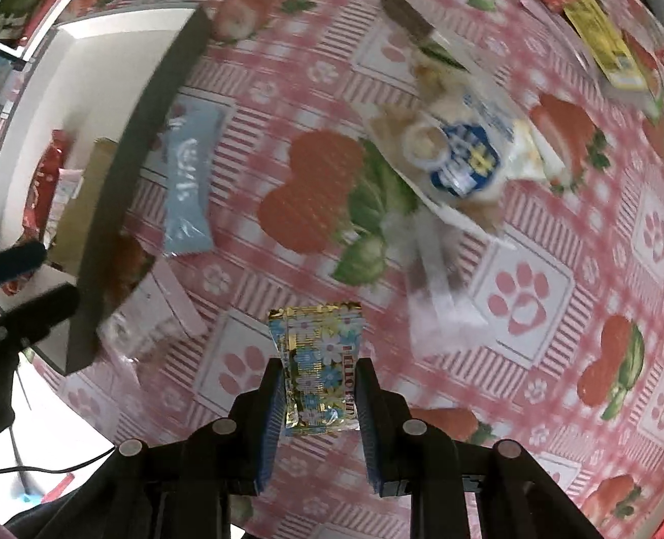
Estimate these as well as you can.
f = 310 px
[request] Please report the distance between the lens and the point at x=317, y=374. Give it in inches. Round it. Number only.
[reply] 5
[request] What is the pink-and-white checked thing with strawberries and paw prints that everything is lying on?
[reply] A patterned tablecloth
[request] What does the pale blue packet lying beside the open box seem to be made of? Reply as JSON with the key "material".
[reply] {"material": "plastic"}
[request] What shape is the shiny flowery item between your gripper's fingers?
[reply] It is roughly rectangular.
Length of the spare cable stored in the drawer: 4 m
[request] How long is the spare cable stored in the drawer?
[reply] The spare cable stored in the drawer is 4 m long.
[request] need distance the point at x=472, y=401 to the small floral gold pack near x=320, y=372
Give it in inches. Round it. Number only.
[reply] 7
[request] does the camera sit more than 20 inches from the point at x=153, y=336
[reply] no
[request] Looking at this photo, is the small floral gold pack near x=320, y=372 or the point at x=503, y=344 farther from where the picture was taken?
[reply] point at x=503, y=344
